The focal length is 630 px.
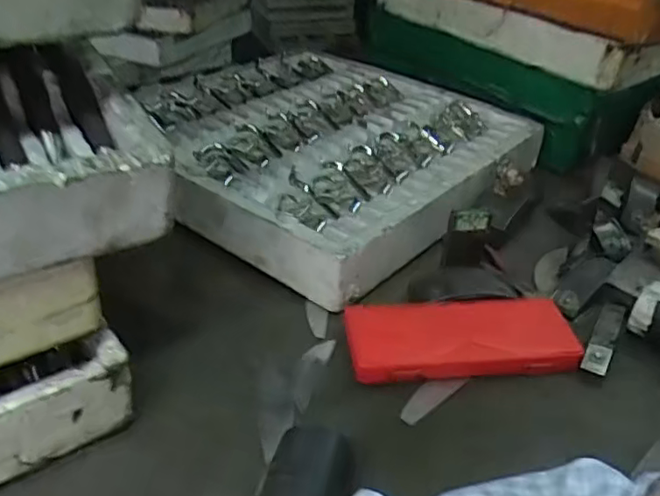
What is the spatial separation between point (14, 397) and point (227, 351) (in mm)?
239

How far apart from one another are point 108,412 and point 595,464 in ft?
1.346

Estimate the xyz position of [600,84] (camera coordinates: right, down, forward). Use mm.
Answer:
(457, -276, 1062)

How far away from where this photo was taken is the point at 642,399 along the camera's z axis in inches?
26.43

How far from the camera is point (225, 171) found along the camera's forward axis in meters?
0.902

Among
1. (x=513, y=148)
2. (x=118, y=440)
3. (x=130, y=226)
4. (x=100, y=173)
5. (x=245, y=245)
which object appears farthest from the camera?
(x=513, y=148)

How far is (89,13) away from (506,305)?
0.546 metres

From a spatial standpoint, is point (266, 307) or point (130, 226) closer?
point (130, 226)

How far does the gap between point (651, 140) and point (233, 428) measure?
88.0cm

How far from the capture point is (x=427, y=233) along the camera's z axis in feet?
2.703

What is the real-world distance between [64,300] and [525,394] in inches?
18.56

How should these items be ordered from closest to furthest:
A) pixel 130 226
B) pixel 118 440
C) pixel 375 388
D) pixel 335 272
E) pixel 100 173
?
1. pixel 100 173
2. pixel 130 226
3. pixel 118 440
4. pixel 375 388
5. pixel 335 272

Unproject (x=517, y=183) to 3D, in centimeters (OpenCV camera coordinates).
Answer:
(27.7, -9.5, 92.6)

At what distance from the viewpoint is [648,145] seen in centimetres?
106.3

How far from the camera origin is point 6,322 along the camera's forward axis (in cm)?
49.0

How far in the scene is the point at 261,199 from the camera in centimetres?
81.3

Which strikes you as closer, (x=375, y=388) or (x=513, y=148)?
(x=375, y=388)

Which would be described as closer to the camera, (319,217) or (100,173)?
(100,173)

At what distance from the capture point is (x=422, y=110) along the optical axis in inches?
43.61

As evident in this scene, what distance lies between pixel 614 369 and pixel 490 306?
0.150 m

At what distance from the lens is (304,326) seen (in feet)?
2.443

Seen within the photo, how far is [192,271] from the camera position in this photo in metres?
0.809

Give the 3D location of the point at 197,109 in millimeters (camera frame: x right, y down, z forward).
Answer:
(-223, -232, 1061)
